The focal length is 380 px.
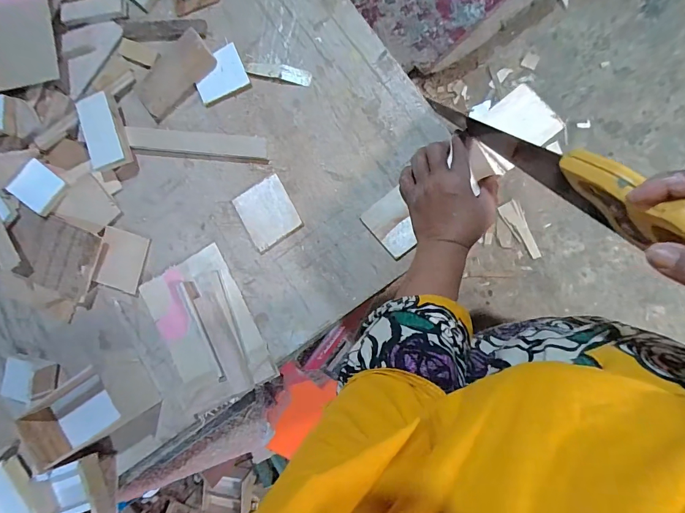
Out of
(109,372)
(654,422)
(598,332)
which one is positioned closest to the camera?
(654,422)

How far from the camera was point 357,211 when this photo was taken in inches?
19.63

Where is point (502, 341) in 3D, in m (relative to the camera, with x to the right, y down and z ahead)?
(0.180, 0.096, 0.424)

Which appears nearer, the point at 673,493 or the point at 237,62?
the point at 673,493

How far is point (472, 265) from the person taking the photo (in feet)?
3.750

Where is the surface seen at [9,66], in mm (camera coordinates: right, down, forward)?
(-483, -276, 544)

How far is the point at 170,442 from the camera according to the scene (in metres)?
0.559

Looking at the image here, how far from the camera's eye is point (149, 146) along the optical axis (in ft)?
1.784

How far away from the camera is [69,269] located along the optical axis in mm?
551

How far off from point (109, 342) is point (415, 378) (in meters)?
0.494

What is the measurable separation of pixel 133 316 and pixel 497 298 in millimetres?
964

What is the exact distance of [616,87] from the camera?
1043mm

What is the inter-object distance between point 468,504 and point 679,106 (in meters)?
1.318

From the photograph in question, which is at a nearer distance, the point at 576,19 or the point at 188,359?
the point at 188,359

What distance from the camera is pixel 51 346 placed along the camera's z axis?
1.900 feet

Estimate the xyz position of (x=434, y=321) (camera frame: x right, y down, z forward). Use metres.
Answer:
(0.085, 0.060, 0.347)

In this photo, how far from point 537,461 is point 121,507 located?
4.657 ft

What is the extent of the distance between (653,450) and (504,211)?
1038 mm

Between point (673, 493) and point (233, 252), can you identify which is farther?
point (233, 252)

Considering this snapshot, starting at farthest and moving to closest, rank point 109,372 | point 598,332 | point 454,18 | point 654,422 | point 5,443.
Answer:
point 454,18
point 5,443
point 109,372
point 598,332
point 654,422

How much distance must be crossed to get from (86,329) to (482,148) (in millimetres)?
621

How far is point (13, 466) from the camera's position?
56.9 centimetres

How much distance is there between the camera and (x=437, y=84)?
1.124m
